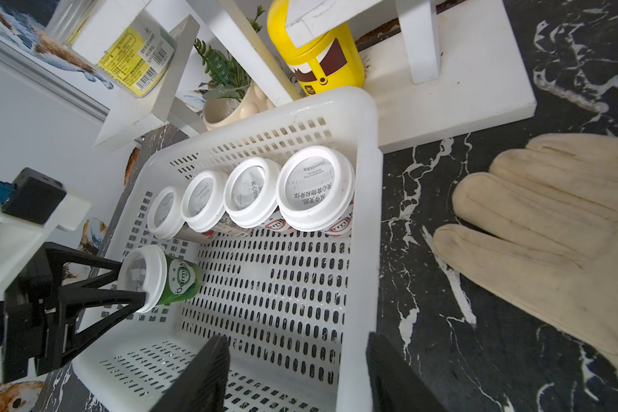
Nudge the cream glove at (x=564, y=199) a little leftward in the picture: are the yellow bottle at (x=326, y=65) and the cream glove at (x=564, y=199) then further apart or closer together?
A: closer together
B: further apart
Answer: A
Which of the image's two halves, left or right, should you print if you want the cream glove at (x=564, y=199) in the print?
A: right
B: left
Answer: A
